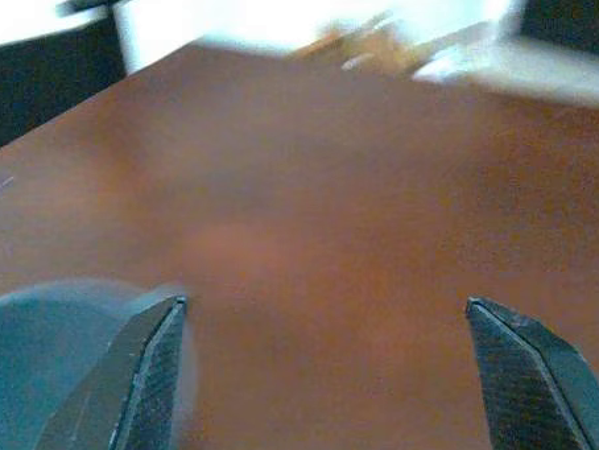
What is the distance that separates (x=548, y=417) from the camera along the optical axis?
78 millimetres

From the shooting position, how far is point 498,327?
9.7cm

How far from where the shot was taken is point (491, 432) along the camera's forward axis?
9.8cm

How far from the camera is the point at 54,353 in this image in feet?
0.673

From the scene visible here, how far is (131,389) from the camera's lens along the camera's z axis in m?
0.076

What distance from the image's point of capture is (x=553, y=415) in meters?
0.077

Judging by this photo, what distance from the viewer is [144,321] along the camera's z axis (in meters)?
0.092

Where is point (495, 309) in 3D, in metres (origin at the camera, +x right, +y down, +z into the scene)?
(0.037, 0.016, 0.103)

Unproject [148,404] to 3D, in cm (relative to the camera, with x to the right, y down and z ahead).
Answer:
(-2.3, 2.7, 7.8)

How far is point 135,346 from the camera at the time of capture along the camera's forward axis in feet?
0.277

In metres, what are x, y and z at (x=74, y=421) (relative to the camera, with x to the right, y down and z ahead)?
(-0.031, 0.027, 0.070)

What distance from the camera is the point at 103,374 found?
0.257ft
